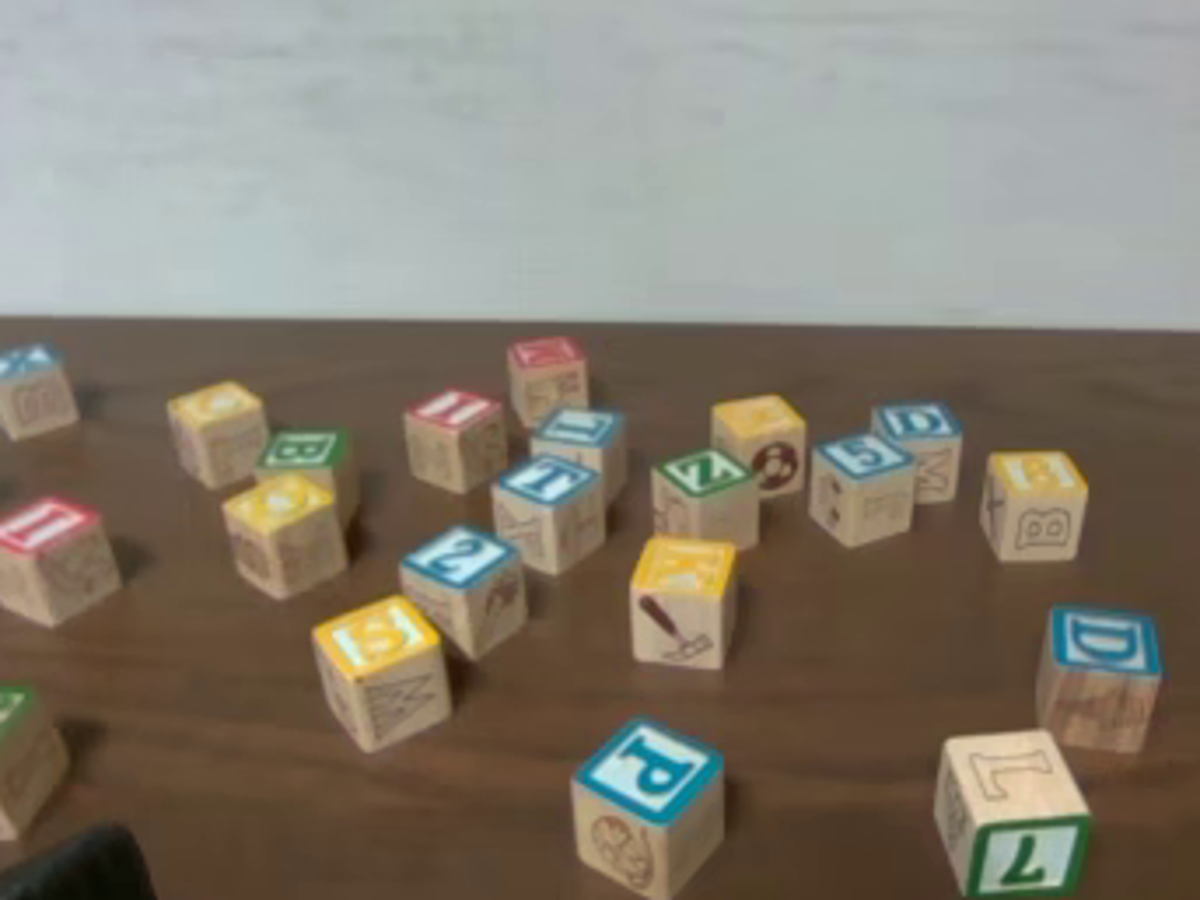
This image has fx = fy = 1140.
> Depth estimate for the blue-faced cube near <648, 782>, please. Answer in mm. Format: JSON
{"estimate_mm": 288}
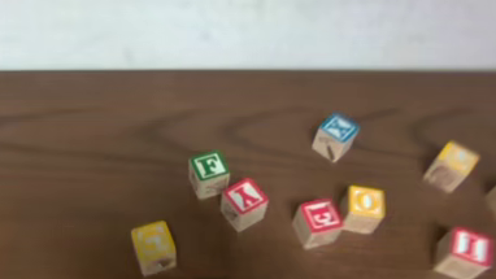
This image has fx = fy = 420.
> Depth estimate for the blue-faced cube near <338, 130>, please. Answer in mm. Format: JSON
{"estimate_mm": 416}
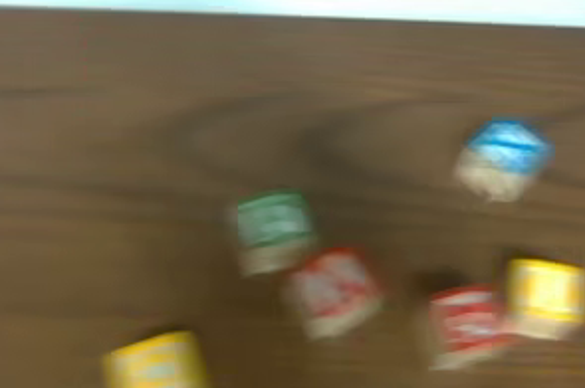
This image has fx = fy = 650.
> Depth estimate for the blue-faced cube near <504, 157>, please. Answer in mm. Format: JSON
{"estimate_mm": 356}
